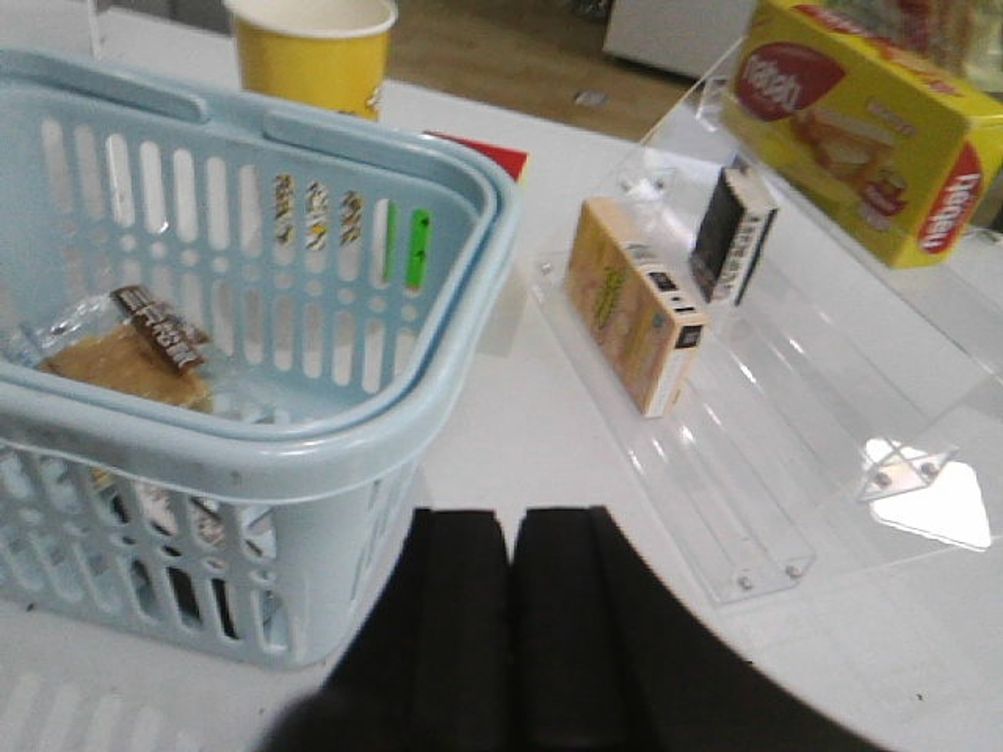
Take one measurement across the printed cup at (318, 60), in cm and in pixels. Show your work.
Actual size ≈ 10.0 cm
Endpoints: (238, 60), (384, 60)
Size in pixels = 384 - 238 = 146 px
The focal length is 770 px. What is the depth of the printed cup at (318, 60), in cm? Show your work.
Distance = focal length · actual size / size in pixels = 770 · 10.0 / 146 = 52.7 cm
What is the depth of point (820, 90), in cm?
46.7
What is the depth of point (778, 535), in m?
0.474
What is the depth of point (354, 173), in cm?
39.8
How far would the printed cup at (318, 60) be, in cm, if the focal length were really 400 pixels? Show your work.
Distance = focal length · actual size / size in pixels = 400 · 10.0 / 146 = 27.4 cm
